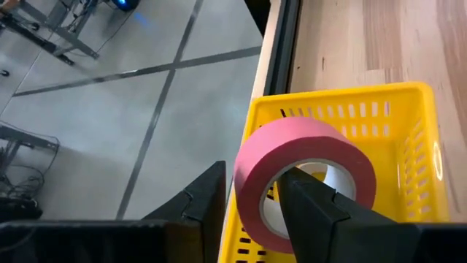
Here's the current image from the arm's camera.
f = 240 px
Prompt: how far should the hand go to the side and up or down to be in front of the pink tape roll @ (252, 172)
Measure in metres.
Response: 0.00 m to the left, 0.01 m up

